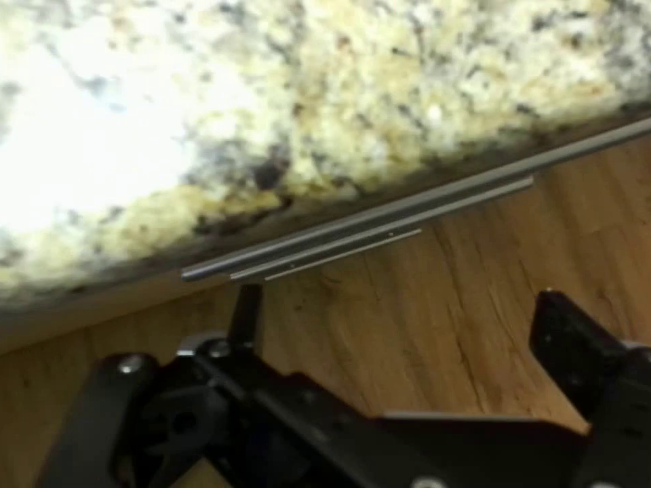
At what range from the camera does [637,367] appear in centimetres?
11.3

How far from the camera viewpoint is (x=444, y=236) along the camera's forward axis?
3.141ft

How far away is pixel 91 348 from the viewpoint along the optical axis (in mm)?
995

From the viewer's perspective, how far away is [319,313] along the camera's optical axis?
3.062 feet

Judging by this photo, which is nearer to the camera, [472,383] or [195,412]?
[195,412]

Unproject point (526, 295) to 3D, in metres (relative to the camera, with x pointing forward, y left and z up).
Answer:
(0.956, -0.381, -0.099)

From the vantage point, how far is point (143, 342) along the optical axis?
100.4 cm

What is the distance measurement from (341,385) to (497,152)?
33.44 inches

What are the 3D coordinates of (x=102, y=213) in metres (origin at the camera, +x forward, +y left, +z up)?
(0.112, 0.051, 0.007)

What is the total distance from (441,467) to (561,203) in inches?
39.67

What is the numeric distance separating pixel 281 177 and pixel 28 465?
112.5cm

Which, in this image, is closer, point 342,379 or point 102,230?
point 102,230

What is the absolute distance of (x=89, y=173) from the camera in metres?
0.112

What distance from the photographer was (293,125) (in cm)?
11.6

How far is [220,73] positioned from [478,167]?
0.229 feet

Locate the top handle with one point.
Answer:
(427, 198)

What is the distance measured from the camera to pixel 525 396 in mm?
939
